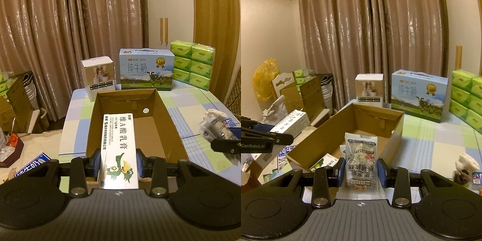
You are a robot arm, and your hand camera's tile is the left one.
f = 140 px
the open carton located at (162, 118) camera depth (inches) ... 17.0
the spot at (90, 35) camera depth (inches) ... 48.8
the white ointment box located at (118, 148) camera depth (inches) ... 5.8
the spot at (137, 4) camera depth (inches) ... 42.4
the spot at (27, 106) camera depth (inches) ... 43.4
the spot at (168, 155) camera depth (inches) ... 14.8
